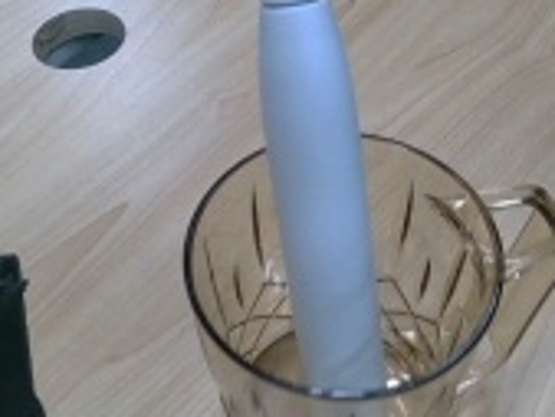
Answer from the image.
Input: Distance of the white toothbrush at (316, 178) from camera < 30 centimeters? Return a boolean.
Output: True
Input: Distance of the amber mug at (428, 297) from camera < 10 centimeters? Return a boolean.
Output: False
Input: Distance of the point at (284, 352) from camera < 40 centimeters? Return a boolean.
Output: True
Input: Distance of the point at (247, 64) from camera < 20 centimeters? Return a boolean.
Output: False
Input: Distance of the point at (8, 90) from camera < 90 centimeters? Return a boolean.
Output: True
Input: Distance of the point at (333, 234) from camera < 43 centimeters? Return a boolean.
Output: True
